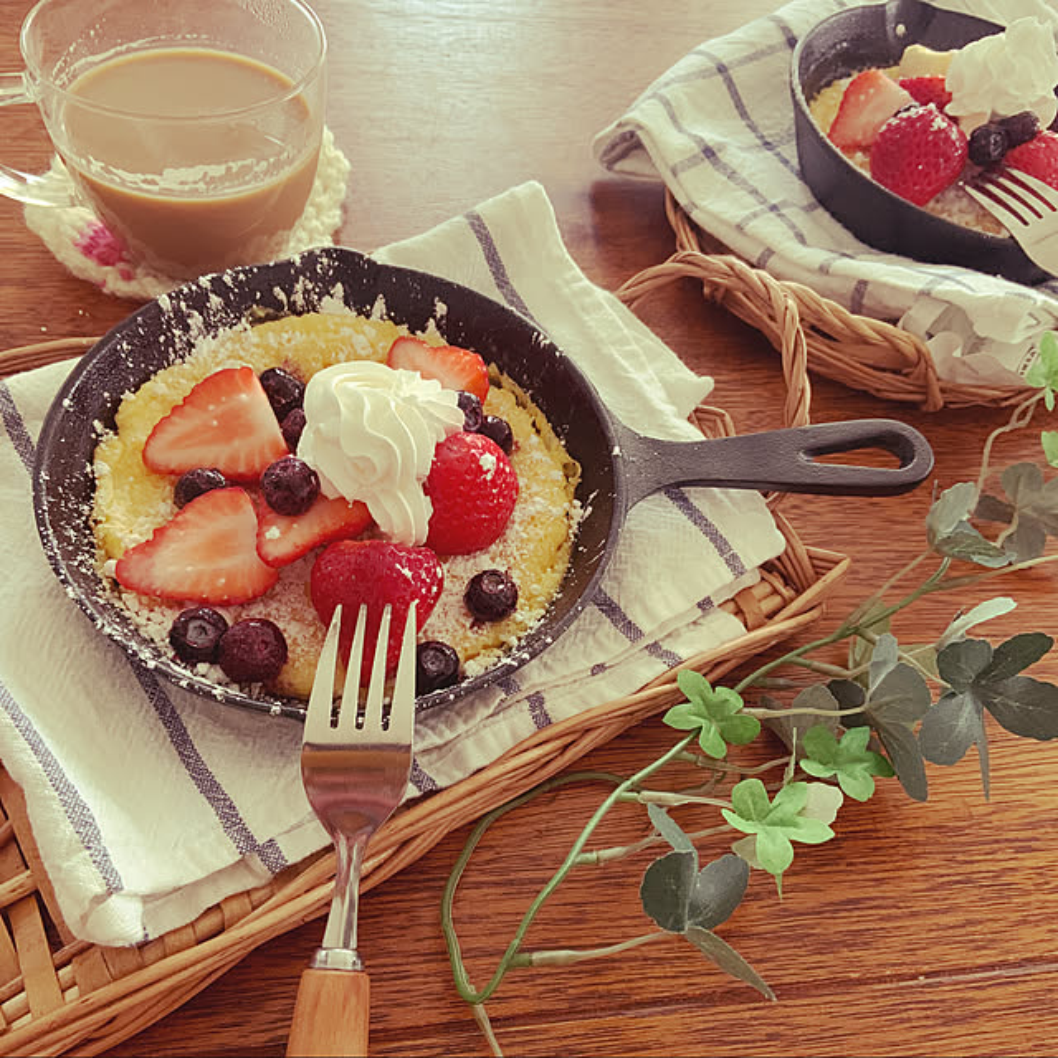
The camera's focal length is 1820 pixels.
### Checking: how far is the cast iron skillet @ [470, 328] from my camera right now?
about 54.8 cm

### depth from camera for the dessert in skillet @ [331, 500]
about 49.5 cm

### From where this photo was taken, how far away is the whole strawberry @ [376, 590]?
about 46.7 cm

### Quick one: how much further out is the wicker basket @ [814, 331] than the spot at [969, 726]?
about 13.0 cm

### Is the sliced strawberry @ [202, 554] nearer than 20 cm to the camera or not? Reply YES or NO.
NO

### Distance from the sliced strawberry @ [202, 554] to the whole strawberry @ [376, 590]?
about 5.0 cm

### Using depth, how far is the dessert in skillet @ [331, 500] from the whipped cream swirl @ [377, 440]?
about 2.3 cm

